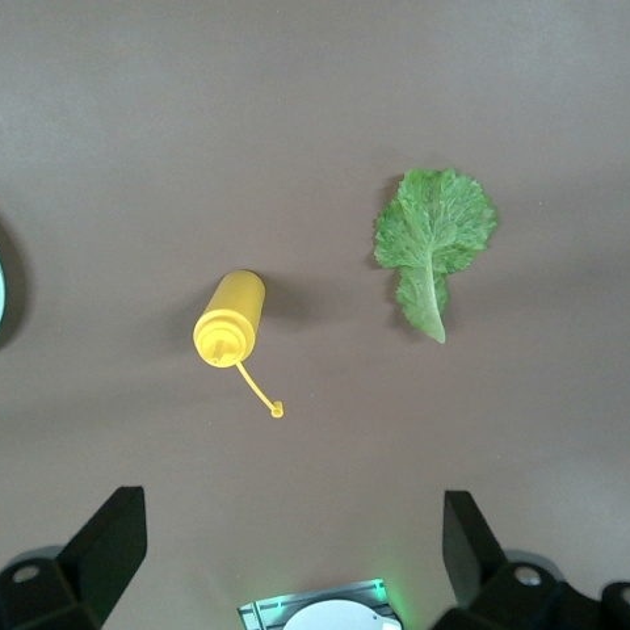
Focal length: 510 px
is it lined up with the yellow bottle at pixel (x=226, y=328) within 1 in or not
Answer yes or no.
no
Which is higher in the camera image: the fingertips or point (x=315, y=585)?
the fingertips
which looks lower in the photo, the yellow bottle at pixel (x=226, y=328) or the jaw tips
the jaw tips
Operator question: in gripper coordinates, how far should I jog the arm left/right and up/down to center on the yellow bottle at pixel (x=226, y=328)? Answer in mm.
left: 67 mm and up: 25 mm
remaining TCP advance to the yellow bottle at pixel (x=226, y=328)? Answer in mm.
226 mm
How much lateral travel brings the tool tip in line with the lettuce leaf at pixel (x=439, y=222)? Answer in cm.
right: 11.8 cm
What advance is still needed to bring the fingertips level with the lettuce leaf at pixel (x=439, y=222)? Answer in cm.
34.7 cm
